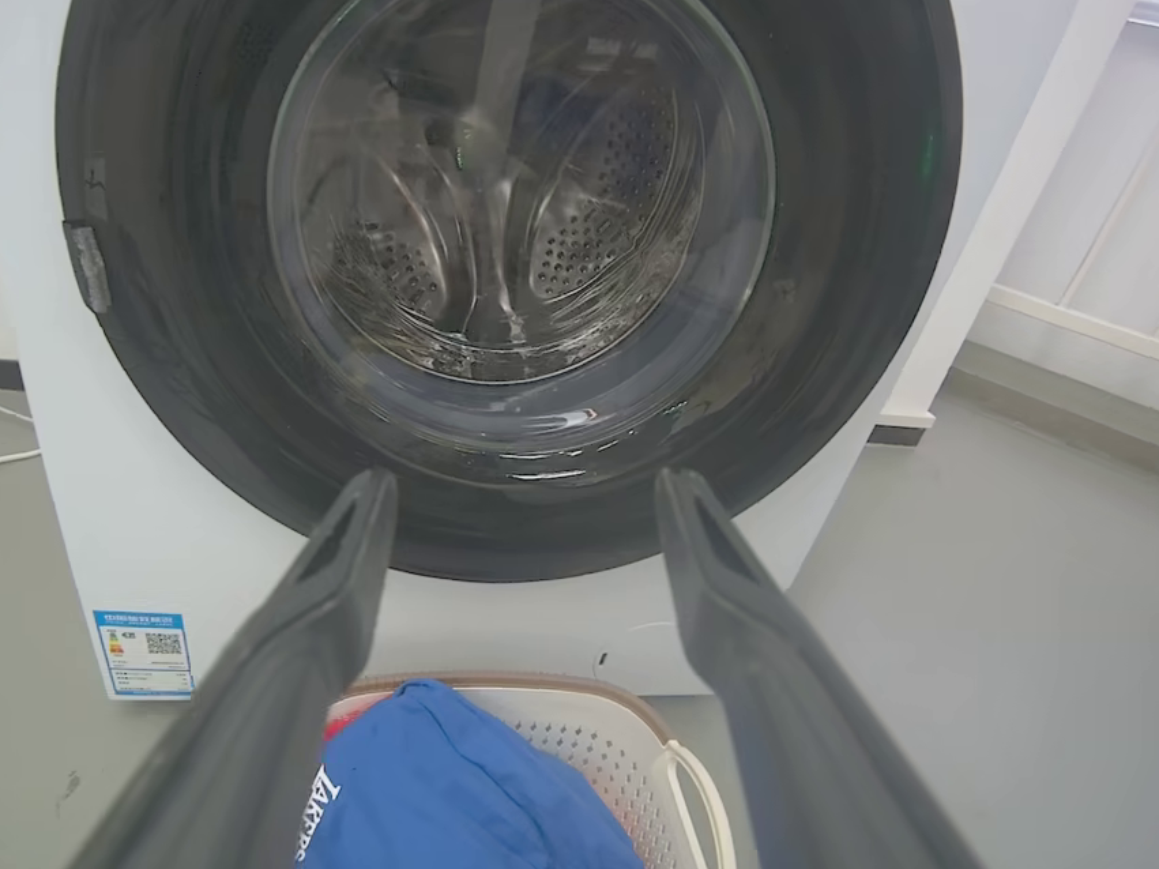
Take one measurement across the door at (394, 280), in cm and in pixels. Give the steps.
Actual span: about 48.7 cm
Edge pixels: (78, 280), (928, 280)
Span in the image = 928 - 78 = 850 px
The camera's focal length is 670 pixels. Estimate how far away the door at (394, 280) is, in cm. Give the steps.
Depth = focal length * actual span / span in the image = 670 * 48.7 / 850 = 38.4 cm
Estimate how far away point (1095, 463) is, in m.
1.429
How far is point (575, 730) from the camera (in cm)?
56.5
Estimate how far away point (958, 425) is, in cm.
148.0
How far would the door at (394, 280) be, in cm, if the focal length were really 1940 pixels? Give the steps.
Depth = focal length * actual span / span in the image = 1940 * 48.7 / 850 = 111.2 cm
